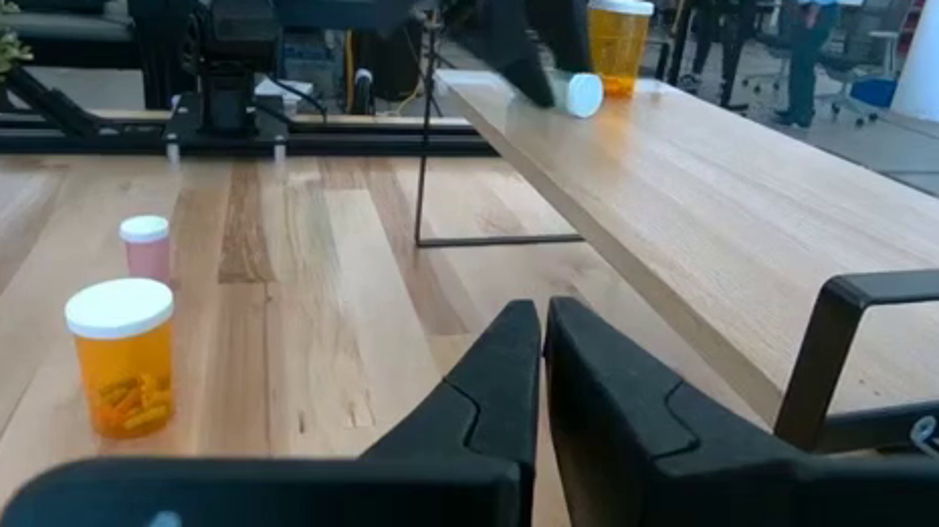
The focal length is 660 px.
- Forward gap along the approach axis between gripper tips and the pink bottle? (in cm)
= 26.6
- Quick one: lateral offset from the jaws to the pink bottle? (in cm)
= left: 21.2
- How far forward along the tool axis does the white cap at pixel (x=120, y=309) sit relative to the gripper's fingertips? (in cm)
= 16.9
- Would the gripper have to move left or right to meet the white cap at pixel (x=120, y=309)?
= left
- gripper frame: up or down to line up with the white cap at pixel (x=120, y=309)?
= down
